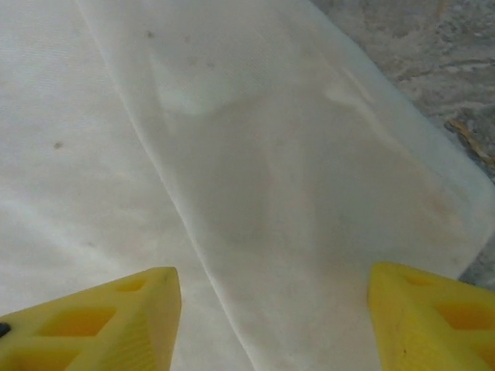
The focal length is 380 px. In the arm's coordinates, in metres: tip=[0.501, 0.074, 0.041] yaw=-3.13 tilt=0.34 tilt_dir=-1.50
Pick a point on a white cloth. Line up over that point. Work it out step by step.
White cloth: pixel (304, 173)
Spot straight below the gripper: (275, 253)
Offset right in the picture ≈ 0.009 m
Offset up in the picture ≈ 0.024 m
Picture right, in the arm's axes = (cos(yaw), sin(yaw)) = (cos(-3.13), sin(-3.13)) = (-1.000, -0.012)
Picture up, in the arm's axes = (-sin(yaw), cos(yaw)) = (0.012, -1.000)
Move = offset right * picture right + offset up * picture up = 0.009 * (-1.000, -0.012) + 0.024 * (0.012, -1.000) = (-0.009, -0.024) m
Target = tip + move = (0.501, 0.074) + (-0.009, -0.024) = (0.492, 0.050) m
Length of the move = sqrt((-0.009)^2 + (-0.024)^2) = 0.026 m
Lined up already (within 0.02 m)? 0.026 >= 0.02, so no
